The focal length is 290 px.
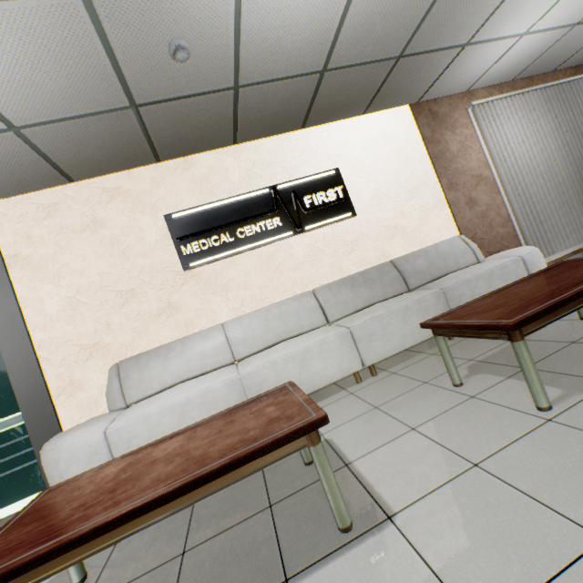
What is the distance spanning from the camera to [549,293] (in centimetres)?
182

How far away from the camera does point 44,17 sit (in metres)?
1.85

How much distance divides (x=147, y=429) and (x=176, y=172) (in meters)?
3.00

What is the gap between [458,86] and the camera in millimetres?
4598

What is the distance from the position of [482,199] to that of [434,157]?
105 cm

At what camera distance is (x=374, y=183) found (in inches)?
170

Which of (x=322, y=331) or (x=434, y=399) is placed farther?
(x=322, y=331)

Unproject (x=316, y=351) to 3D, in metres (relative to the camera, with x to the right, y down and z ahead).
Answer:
(0.25, 0.60, 2.94)

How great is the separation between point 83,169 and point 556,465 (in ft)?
15.1

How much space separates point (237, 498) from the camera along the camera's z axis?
1864 mm

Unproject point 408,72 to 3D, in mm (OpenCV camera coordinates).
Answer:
(1512, -2830, 3766)

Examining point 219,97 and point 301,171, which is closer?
point 219,97

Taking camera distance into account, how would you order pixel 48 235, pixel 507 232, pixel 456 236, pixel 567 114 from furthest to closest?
1. pixel 567 114
2. pixel 507 232
3. pixel 456 236
4. pixel 48 235

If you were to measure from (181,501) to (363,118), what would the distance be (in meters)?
4.97

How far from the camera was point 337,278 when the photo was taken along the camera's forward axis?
405 cm

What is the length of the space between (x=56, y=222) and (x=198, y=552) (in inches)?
144

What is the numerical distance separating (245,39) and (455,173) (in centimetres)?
369

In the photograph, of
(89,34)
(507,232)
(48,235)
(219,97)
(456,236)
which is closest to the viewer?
(89,34)

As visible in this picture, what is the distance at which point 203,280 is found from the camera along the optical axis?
12.1 ft

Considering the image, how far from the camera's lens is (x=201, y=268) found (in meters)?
3.69

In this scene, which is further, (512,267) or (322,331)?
(512,267)

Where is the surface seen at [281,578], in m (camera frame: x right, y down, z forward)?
(-0.04, 1.19, 1.21)

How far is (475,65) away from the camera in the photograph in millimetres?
4172
